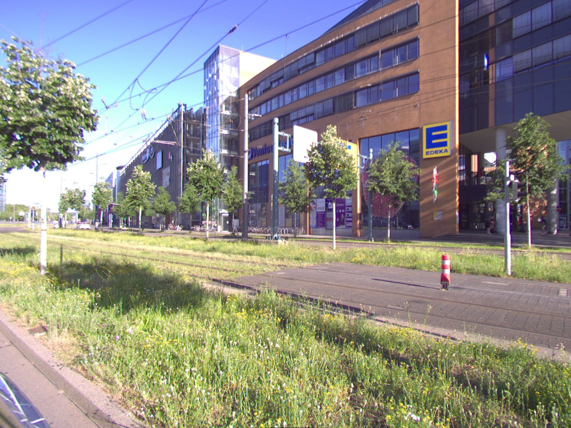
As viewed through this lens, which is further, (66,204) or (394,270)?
(66,204)

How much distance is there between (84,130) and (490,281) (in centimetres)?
1173

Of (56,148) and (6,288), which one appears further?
(56,148)

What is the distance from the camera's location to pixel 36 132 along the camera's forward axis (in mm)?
7878

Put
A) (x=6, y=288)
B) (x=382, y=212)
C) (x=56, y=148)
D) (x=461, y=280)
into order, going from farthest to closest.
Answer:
(x=382, y=212) > (x=461, y=280) > (x=56, y=148) > (x=6, y=288)

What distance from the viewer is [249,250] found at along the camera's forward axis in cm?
1833

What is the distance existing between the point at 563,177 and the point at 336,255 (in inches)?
629

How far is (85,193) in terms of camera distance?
49.5 meters

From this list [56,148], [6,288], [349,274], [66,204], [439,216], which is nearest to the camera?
[6,288]

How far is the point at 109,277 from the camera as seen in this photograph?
10170mm

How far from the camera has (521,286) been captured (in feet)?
29.7

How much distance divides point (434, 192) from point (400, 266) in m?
21.2

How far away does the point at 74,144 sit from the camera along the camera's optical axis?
845 centimetres

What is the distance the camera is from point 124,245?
966 inches

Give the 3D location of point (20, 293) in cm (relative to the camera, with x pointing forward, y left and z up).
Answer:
(650, 478, -138)

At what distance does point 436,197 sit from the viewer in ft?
105

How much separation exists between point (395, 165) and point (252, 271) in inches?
745

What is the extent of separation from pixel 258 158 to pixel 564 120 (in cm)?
3610

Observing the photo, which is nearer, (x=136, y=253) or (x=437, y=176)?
(x=136, y=253)

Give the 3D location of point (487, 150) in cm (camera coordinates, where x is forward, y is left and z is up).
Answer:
(4150, -2384, 723)

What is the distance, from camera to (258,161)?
53143 millimetres

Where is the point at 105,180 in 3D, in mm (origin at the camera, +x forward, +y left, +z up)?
(41456, 20798, 3751)

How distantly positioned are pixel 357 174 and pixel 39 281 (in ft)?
43.2
